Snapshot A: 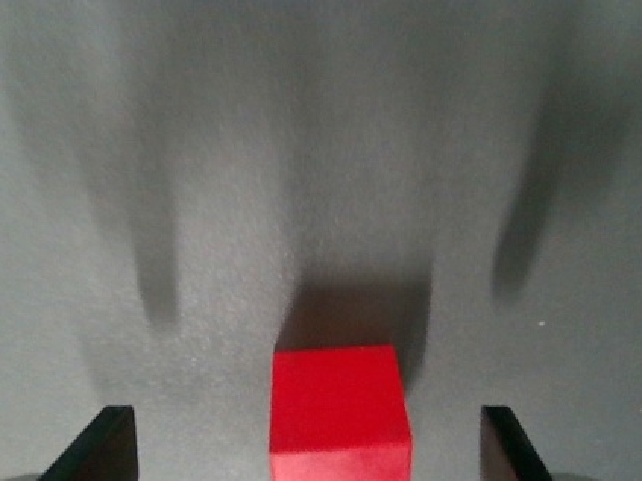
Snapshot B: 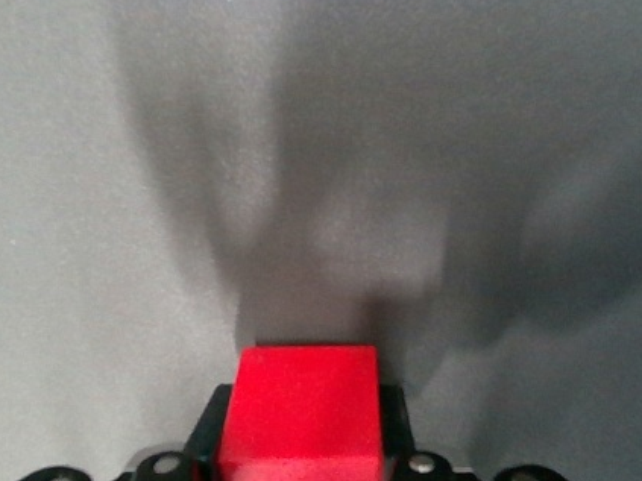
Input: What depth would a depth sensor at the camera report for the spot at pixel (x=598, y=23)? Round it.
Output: approximately 11 cm
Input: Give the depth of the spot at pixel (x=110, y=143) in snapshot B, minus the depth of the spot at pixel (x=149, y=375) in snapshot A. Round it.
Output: -3 cm
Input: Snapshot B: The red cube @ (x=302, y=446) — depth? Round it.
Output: approximately 12 cm
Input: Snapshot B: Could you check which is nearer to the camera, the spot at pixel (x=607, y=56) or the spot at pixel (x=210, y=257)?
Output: the spot at pixel (x=607, y=56)
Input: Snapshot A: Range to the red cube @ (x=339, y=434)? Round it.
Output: approximately 14 cm
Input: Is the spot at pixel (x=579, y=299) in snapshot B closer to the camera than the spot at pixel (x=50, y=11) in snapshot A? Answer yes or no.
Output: no
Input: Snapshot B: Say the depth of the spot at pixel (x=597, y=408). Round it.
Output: approximately 16 cm
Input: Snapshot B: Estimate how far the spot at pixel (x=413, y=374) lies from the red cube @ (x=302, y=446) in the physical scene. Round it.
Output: approximately 4 cm
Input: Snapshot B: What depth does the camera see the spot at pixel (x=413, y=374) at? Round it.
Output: approximately 16 cm
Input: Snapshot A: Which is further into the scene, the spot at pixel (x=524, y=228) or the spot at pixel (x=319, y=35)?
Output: the spot at pixel (x=524, y=228)
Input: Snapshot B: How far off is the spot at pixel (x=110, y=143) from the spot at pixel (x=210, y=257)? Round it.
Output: approximately 4 cm
